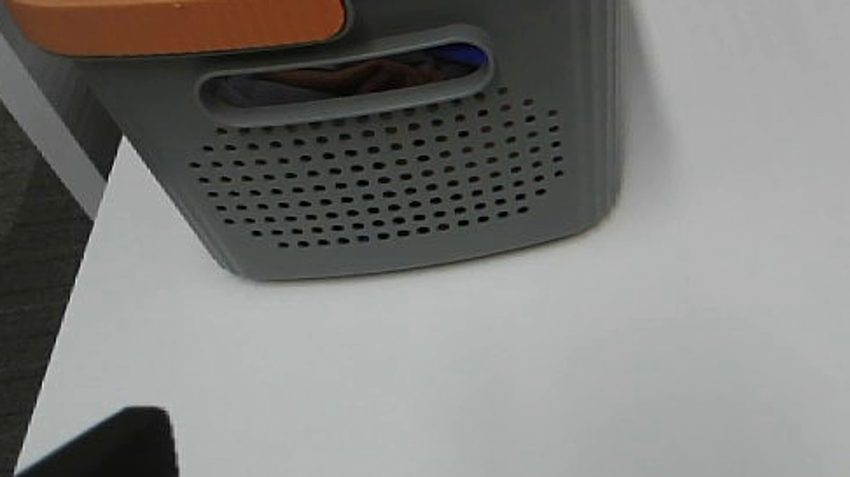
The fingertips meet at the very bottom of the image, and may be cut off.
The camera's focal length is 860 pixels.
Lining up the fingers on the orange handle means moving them 9.3cm to the left and 3.8cm up.
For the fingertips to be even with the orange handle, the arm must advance 22.0cm.
